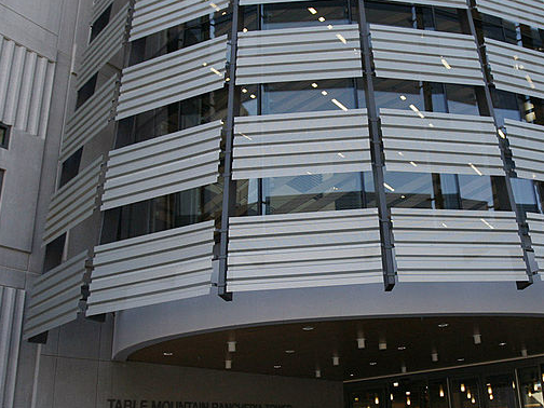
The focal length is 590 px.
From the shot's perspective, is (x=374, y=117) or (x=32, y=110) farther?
(x=32, y=110)

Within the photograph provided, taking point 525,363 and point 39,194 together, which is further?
point 525,363

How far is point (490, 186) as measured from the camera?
30.7ft

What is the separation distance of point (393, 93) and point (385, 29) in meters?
1.04

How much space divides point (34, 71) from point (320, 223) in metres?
7.19

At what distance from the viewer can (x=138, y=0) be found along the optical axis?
39.4 ft

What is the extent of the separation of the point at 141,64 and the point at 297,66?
302 cm

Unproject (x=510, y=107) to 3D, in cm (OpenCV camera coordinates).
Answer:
(445, -180, 1080)

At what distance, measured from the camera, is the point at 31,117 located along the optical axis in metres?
12.0

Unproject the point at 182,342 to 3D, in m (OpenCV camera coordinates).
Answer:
(-1.51, 2.42, 10.39)

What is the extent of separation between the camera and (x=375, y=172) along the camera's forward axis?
8758 mm

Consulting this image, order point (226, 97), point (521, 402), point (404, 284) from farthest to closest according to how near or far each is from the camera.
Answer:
point (521, 402) > point (226, 97) > point (404, 284)

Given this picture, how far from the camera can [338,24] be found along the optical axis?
1012cm

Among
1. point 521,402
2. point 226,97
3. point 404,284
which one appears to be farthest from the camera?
point 521,402

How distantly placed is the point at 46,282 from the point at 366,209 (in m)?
5.75

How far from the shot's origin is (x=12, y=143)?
11.6 meters

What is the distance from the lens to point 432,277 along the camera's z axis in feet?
25.9

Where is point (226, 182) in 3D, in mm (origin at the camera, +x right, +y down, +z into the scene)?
(-643, -292, 8881)

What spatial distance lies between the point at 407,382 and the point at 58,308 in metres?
10.8

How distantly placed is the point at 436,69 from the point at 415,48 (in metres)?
0.51

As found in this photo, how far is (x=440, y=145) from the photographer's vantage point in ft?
29.8

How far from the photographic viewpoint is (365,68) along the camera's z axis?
9.52m
